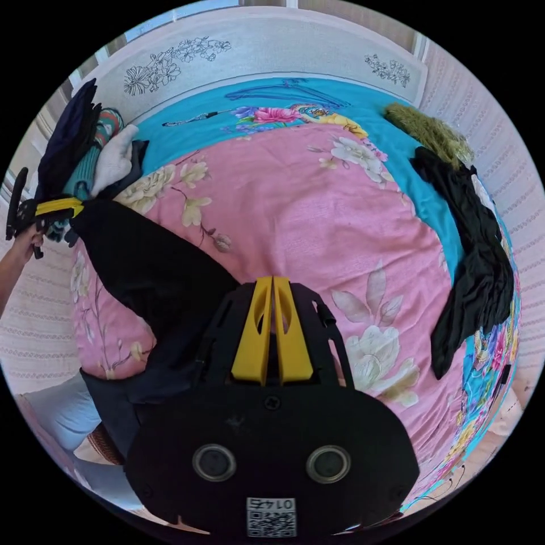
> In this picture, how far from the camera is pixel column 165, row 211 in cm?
21.3
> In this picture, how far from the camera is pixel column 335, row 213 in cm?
19.3
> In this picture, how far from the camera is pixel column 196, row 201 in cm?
21.3
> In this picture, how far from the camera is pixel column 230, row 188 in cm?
21.4
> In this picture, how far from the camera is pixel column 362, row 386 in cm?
15.0
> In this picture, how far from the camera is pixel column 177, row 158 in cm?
25.1
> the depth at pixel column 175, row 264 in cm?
18.2
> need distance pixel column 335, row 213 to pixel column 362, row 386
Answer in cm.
22.4
